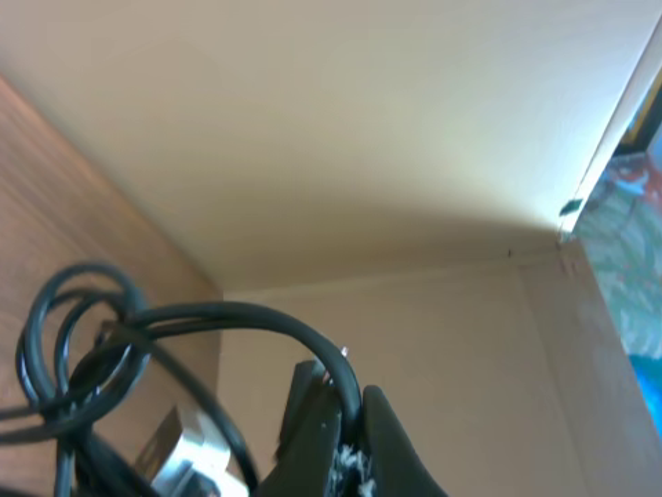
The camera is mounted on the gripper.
how far is the surface at (43,224) from the surface at (370,20) in real life
(in inches) Just the number.
17.3
Report the point-to-point distance between the surface at (567,322) and the surface at (211,127). (in inches) Just the number.
28.8
Guess how far the surface at (567,322) is from the lens. (in inches) Just the number.
33.2
Distance, the surface at (615,135) to the surface at (6,352) in inches? Just the number.
33.2
Which is farther out, the surface at (262,64) or the surface at (615,135)?
surface at (615,135)
Which object has the greater depth, the surface at (211,127) or the surface at (370,20)?
surface at (211,127)
Say how much deeper the surface at (43,224) sits than the surface at (6,352). (in inches) Just the number.
2.8
